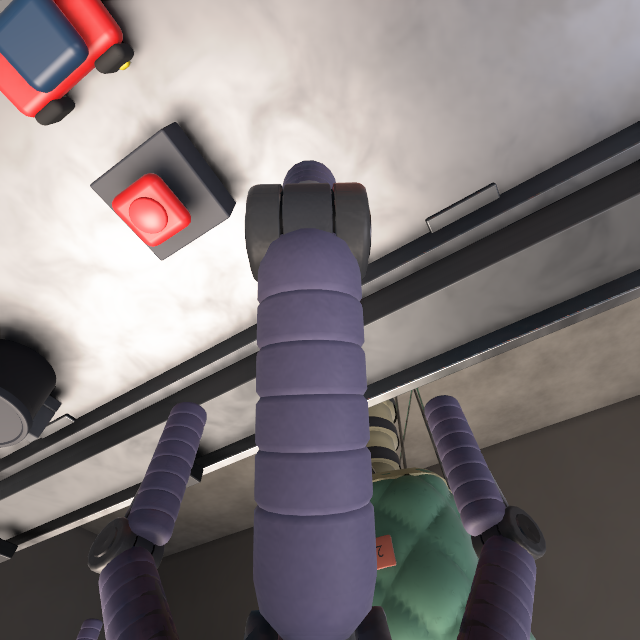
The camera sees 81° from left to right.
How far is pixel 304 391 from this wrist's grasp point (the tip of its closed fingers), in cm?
9.2

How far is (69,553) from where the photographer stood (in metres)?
2.067

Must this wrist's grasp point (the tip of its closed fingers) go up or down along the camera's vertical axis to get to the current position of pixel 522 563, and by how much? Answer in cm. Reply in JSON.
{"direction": "down", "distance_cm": 5.2}

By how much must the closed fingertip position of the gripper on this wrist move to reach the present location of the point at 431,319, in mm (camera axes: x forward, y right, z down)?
(214, 106, -12)

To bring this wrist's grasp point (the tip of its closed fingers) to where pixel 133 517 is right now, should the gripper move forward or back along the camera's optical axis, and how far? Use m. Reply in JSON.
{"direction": "back", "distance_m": 0.024}

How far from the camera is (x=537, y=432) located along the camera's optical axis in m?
1.760

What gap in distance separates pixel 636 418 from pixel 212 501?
2.089 metres

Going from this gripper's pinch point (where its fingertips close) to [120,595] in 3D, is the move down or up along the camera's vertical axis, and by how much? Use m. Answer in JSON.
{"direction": "down", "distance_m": 0.056}

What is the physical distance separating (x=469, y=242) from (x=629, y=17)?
19.3 centimetres

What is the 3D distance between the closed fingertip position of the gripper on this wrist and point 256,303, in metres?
0.297

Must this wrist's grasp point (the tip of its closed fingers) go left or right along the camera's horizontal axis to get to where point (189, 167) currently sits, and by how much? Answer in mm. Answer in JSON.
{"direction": "left", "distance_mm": 100}

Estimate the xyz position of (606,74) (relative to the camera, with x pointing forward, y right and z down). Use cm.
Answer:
(30.0, 23.2, -19.9)

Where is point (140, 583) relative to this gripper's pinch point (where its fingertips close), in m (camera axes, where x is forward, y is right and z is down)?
(-0.039, -0.043, 0.055)

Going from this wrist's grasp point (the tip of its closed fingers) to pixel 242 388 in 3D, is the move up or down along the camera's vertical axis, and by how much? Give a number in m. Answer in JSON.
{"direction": "down", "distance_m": 0.061}

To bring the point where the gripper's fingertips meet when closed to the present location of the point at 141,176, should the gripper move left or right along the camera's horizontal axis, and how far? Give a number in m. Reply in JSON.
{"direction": "left", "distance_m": 0.139}

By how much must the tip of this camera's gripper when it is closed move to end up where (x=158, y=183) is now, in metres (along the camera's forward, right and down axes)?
(0.140, -0.116, -0.112)

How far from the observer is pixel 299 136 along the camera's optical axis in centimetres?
32.0

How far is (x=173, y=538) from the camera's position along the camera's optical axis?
2296 millimetres

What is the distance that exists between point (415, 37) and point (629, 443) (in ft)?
6.200

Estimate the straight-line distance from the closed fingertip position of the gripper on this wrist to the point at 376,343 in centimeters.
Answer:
23.6
